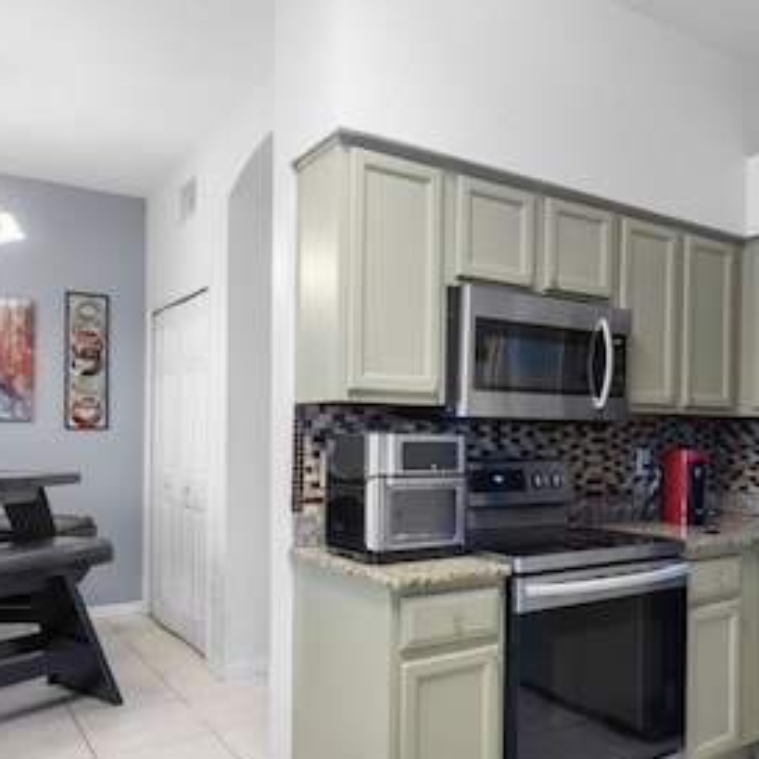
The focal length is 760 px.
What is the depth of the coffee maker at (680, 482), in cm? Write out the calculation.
Endpoints: (682, 447), (682, 527)
Actual size: about 33.2 cm
Apparent size = 527 - 447 = 80 px
Distance from the camera = focal length * actual size / apparent size = 760 * 33.2 / 80 = 315.4 cm
